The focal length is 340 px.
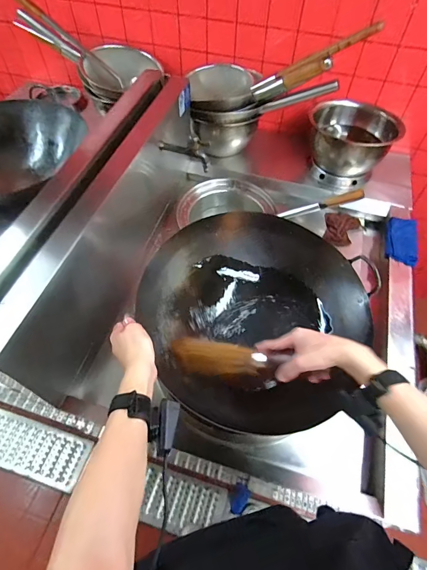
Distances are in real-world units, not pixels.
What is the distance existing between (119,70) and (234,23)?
42.7 centimetres

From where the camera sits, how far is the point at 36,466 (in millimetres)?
1430

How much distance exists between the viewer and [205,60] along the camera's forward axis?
1.265 m

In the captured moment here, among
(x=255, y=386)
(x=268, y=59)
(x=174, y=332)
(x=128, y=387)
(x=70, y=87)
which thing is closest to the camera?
(x=128, y=387)

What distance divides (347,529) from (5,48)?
2025mm

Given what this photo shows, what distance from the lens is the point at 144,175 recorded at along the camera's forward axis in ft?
3.578

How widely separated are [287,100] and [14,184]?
92.7 centimetres

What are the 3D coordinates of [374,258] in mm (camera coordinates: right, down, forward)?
(551, -92, 1171)

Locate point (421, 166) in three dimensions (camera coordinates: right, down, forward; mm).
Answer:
(840, -475, 1382)

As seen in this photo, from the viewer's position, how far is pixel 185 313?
80.4cm

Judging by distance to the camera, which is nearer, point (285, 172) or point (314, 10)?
point (314, 10)

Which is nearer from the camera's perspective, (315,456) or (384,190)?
(315,456)

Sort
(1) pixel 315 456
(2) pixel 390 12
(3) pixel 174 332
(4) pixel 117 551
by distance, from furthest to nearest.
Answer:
(2) pixel 390 12 → (1) pixel 315 456 → (3) pixel 174 332 → (4) pixel 117 551

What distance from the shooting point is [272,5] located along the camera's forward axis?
1072mm

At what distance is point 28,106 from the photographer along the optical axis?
1.142 m

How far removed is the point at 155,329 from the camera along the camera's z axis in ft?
2.382

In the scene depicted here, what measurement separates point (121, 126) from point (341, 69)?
807 millimetres

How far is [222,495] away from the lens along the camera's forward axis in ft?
4.536

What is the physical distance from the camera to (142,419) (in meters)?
0.448

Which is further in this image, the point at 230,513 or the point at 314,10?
the point at 230,513

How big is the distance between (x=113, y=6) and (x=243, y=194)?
820mm

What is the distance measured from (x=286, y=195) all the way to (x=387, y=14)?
0.579m

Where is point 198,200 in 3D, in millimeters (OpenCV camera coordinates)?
(-46, -264, 1073)
